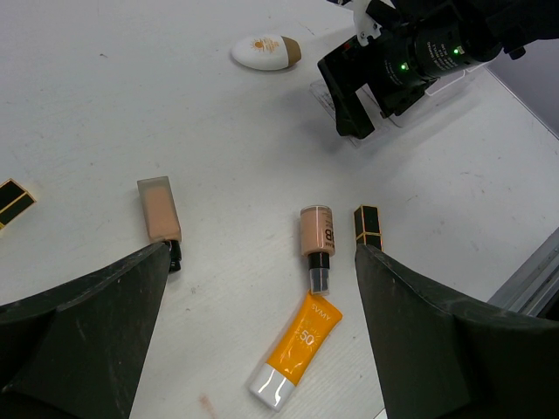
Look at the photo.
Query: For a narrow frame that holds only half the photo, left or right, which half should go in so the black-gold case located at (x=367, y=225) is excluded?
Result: Left.
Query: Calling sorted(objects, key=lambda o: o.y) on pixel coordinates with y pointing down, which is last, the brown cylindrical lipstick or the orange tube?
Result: The orange tube.
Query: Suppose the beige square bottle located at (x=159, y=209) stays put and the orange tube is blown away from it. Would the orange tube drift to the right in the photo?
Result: Yes.
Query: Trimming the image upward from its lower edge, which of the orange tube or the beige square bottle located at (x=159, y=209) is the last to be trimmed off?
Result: The beige square bottle.
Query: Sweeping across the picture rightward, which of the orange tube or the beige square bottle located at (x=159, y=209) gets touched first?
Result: The beige square bottle.
